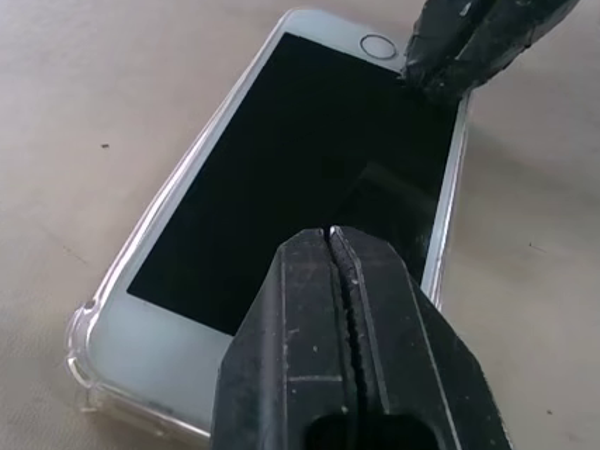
Assess if pixel (543, 190) is at a larger distance from the camera than pixel (537, 308).
Answer: Yes.
What is the distance between the camera and pixel (106, 186)? [cm] Digits only.
Answer: 11.8
Which lies at the greater depth: pixel (426, 336) or pixel (196, 14)?
Answer: pixel (196, 14)
how far away is pixel (325, 374) from the camera in this shot
[cm] Digits only.
Answer: 6.2
